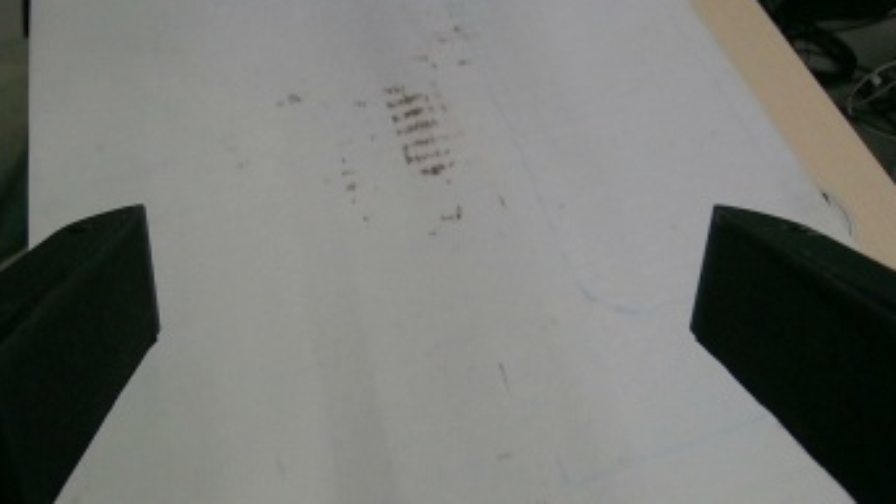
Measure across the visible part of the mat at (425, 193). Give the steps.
Real size ≈ 50.9 cm
Edge pixels: (32, 193), (816, 193)
Apparent size = 816 - 32 = 784 px
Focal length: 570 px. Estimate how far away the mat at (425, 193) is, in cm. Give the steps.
Depth = focal length * real size / apparent size = 570 * 50.9 / 784 = 37.0 cm
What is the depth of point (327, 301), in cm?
31.7
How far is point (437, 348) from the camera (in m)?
0.311
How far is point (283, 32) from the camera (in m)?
0.403
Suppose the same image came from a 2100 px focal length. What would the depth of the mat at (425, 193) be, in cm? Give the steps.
Depth = focal length * real size / apparent size = 2100 * 50.9 / 784 = 136.3 cm
